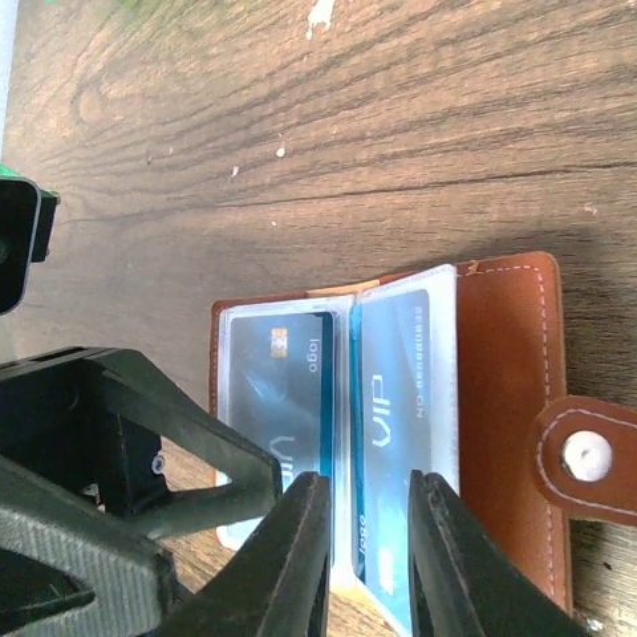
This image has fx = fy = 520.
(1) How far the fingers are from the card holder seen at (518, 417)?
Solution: Around 4.3 cm.
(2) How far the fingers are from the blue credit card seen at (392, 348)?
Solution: Around 5.2 cm.
